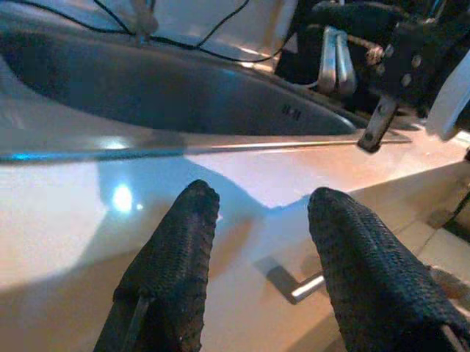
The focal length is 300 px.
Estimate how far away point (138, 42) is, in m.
0.56
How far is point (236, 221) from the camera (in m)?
0.14
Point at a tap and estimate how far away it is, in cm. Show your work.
Position in the image: (147, 23)
Edge pixels: (137, 21), (156, 18)
Apparent size = sqrt((156 - 137)^2 + (21 - 18)^2) = 19 px
True size: about 3.4 cm
Distance = focal length * true size / apparent size = 300 * 3.4 / 19 = 53.7 cm
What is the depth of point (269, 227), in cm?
16.3
